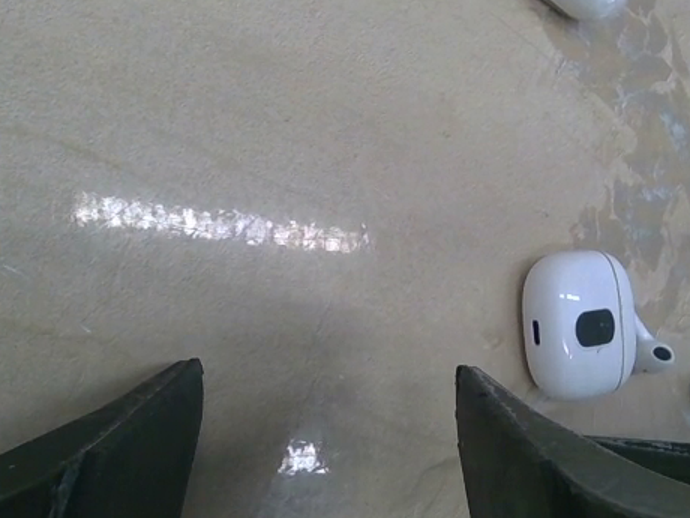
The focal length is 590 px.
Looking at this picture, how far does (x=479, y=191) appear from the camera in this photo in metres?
0.206

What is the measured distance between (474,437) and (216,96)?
11.1cm

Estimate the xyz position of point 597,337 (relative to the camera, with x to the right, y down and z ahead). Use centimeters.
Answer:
(8.7, 2.7, 19.7)

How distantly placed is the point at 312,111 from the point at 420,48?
4.9 cm

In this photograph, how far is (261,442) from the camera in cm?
16.2

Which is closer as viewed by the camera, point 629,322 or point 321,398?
point 321,398

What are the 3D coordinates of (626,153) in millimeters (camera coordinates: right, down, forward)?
(120, -45, 247)

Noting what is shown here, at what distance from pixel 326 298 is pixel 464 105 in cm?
8.6

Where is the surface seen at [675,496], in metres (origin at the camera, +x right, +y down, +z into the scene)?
(0.039, 0.028, 0.067)

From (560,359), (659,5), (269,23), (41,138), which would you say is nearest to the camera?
(41,138)

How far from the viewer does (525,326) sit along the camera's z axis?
20.6 cm

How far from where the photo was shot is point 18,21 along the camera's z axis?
0.141 metres

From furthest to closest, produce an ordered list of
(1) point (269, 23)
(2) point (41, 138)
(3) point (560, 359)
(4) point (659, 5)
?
1. (4) point (659, 5)
2. (3) point (560, 359)
3. (1) point (269, 23)
4. (2) point (41, 138)

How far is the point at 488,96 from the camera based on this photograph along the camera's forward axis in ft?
0.692

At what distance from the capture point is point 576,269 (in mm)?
198

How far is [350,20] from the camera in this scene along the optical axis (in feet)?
0.606

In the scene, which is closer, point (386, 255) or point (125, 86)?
point (125, 86)

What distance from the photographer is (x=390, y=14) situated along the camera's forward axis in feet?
0.631

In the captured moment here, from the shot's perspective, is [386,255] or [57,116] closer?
[57,116]

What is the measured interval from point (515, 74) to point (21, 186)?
6.64 inches

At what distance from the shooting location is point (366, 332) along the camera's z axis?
0.181 meters

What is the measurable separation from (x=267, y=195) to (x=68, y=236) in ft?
0.174

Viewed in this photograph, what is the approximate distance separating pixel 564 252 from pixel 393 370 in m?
0.075
